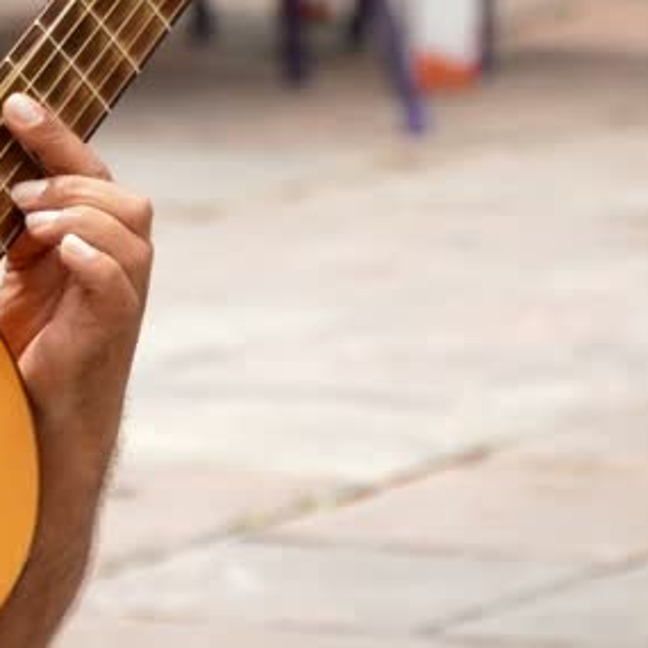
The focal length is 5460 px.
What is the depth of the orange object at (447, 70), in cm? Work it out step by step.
Endpoints: (414, 69), (481, 69)
Physical span ≈ 15.7 cm
Span in the image = 481 − 414 = 67 px
Distance from the camera = focal length × physical span ÷ span in the image = 5460 × 15.7 ÷ 67 = 1279.4 cm
